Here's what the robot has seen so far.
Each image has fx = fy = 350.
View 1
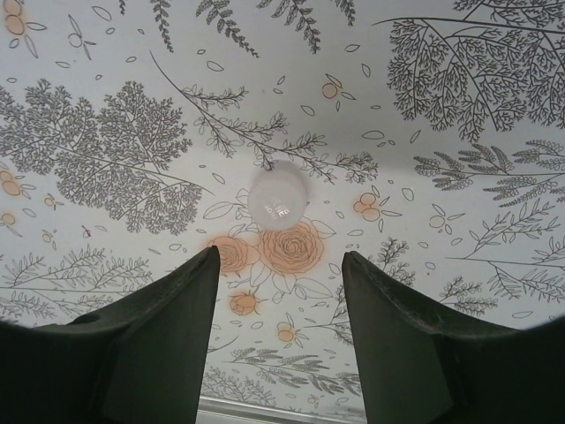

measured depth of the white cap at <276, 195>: 19 centimetres.
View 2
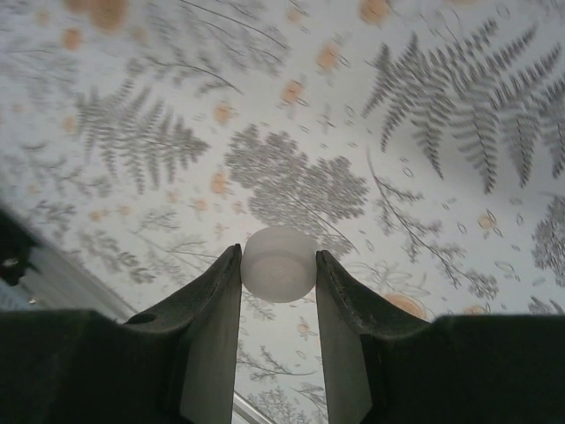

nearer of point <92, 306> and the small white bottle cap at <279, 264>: The small white bottle cap at <279, 264>.
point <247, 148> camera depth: 28 centimetres.
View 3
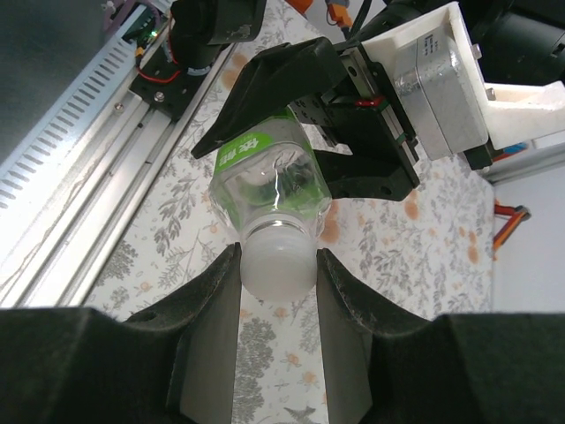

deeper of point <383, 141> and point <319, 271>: Point <383, 141>.
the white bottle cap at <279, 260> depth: 14 centimetres.
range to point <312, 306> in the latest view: 48 centimetres.
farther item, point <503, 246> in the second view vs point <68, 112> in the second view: Point <68, 112> in the second view.
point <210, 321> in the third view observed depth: 8 centimetres.
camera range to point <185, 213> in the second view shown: 31 centimetres.
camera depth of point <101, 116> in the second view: 33 centimetres.
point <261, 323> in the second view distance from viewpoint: 30 centimetres.
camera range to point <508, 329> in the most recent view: 3 centimetres.
